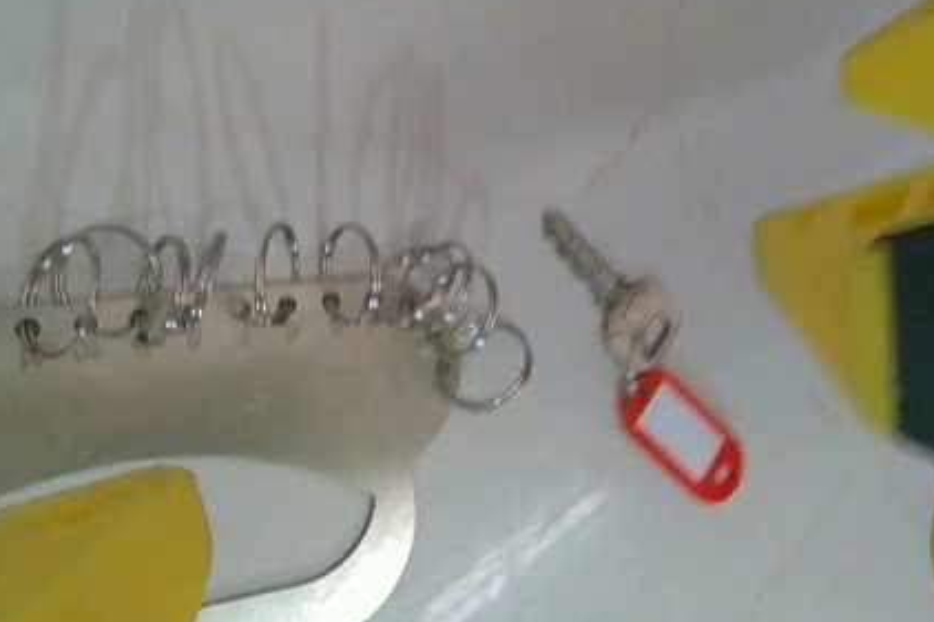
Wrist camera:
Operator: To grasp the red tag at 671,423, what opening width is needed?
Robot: 0.022 meters
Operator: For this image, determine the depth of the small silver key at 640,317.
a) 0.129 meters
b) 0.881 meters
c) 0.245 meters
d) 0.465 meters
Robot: c)
